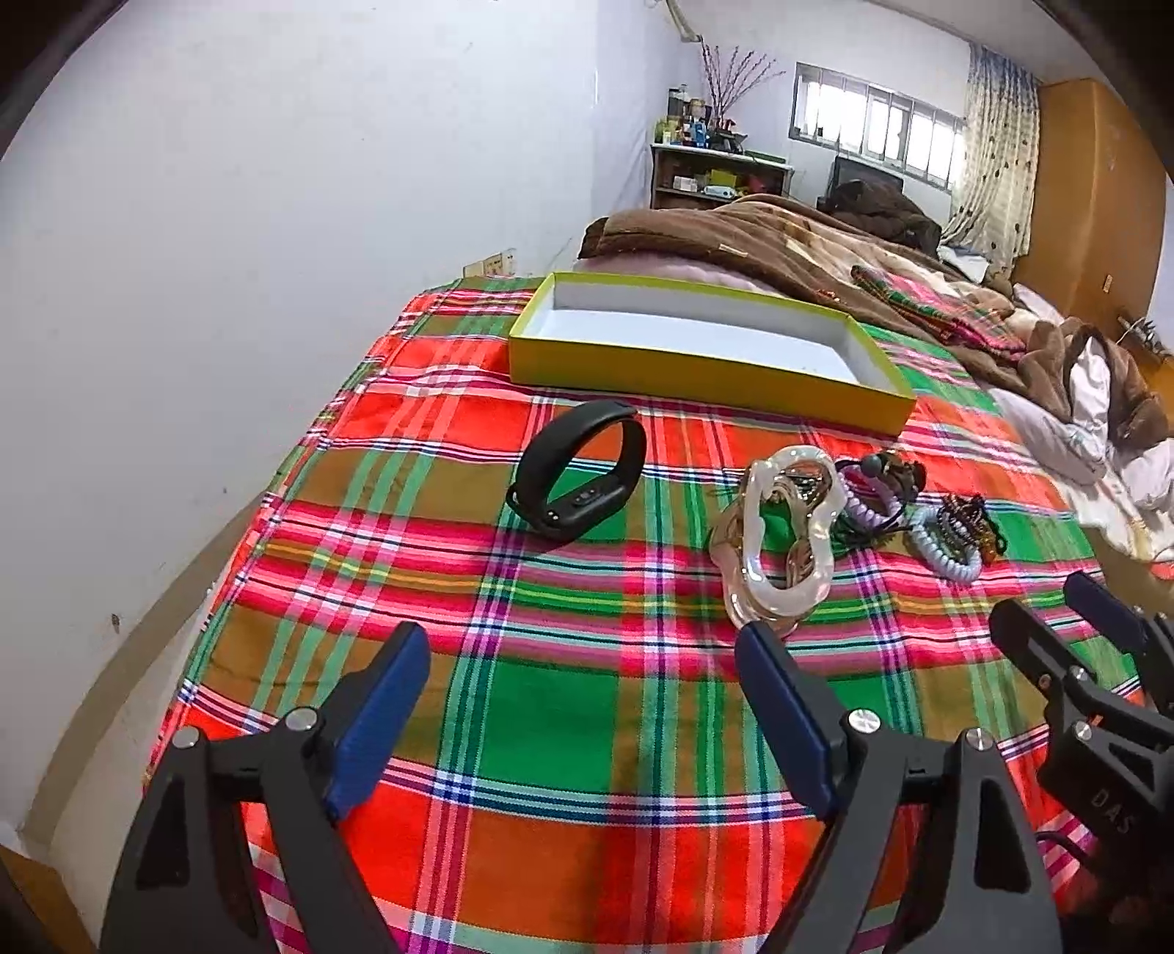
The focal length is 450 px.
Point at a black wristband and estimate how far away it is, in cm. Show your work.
Position in the image: (564, 518)
Opposite edges: (530, 524), (634, 410)
Span in the image = sqrt((634 - 530)^2 + (524 - 410)^2) = 154 px
Actual span: about 6.2 cm
Depth = focal length * actual span / span in the image = 450 * 6.2 / 154 = 18.1 cm
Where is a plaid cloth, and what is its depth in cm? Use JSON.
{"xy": [580, 787], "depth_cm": 12.2}
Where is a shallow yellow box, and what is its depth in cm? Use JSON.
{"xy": [808, 379], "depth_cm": 24.3}
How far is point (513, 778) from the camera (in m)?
0.123
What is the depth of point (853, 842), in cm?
4.0
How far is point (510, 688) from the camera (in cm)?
14.4
